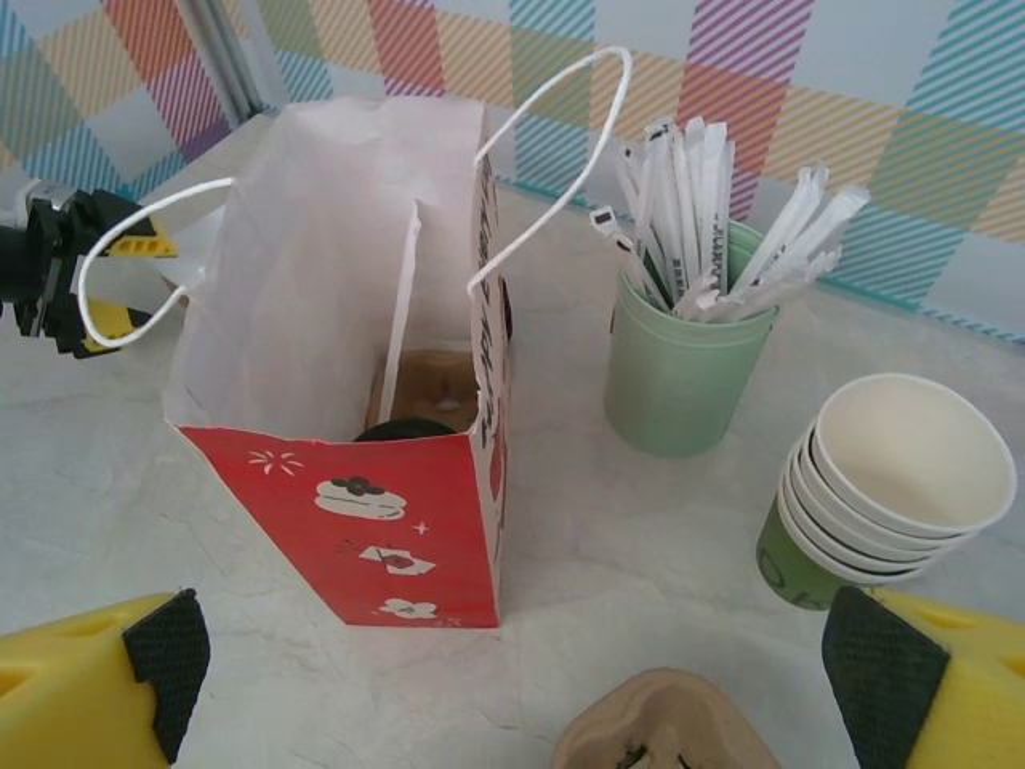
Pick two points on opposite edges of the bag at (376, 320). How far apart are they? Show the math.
True size ≈ 28.0 cm
Edge pixels: (312, 586), (430, 98)
Size in pixels = √((430 - 312)² + (586 - 98)²) = 502 px
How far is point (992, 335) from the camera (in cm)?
57.0
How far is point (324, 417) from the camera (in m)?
0.41
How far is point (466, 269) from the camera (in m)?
0.44
